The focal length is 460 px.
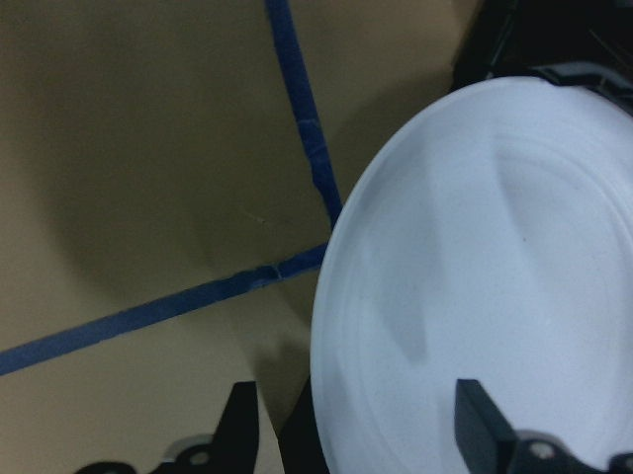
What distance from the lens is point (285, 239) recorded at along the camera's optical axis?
0.713 ft

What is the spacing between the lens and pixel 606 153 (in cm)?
20.7

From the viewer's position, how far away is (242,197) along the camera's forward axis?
20.9 cm

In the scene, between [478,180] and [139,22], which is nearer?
[139,22]

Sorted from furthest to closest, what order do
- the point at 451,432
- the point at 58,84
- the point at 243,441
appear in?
1. the point at 451,432
2. the point at 58,84
3. the point at 243,441

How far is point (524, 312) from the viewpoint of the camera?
0.220 meters

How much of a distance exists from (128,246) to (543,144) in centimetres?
18.9

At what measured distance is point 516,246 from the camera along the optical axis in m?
0.214

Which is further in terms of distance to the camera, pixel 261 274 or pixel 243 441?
pixel 261 274

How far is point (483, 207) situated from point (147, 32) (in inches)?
6.28

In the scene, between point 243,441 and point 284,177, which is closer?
point 243,441

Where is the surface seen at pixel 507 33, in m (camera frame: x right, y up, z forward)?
(0.082, 0.091, 0.207)

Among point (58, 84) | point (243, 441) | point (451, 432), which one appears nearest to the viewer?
point (243, 441)

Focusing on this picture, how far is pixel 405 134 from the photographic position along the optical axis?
178 millimetres

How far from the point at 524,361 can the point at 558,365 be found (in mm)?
19

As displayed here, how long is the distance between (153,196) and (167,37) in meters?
0.066

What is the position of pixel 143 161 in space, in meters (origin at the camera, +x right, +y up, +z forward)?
(-0.077, 0.032, 0.197)

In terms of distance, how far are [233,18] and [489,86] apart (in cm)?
10.8

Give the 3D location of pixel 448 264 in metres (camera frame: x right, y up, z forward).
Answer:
(0.055, -0.013, 0.205)

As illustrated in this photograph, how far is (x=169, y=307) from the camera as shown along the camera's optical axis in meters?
0.212

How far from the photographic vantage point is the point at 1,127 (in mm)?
183

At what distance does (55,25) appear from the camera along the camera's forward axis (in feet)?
0.584

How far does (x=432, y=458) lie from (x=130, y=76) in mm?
208
